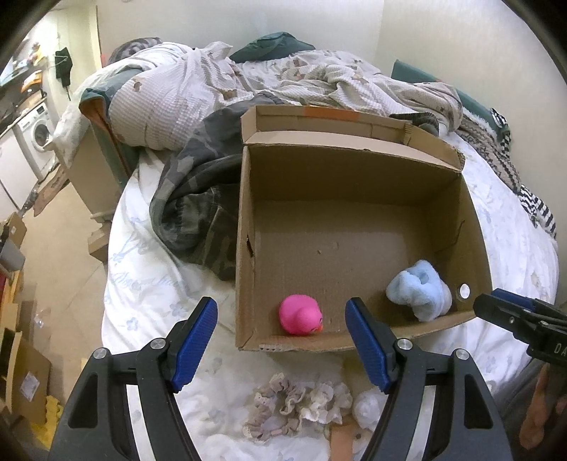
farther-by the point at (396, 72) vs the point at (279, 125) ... 681 millimetres.
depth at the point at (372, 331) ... 81 millimetres.
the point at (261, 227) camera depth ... 284 millimetres.
